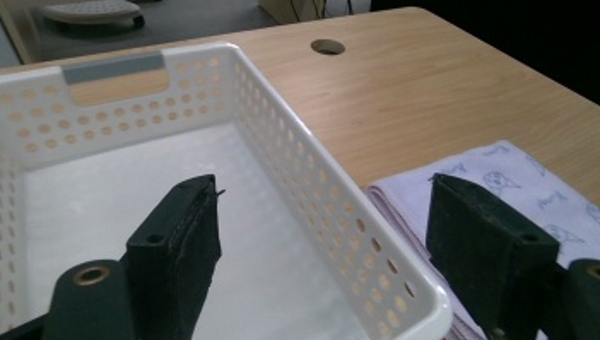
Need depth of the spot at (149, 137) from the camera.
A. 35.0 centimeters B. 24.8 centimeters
A. 35.0 centimeters
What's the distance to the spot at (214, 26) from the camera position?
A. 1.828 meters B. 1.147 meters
A. 1.828 meters
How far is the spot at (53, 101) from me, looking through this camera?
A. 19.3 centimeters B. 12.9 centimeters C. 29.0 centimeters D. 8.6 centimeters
C. 29.0 centimeters
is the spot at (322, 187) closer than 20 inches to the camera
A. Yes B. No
A. Yes
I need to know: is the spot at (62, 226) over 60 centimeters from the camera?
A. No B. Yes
A. No
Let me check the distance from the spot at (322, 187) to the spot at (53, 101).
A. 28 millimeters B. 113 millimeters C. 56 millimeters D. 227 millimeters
D. 227 millimeters
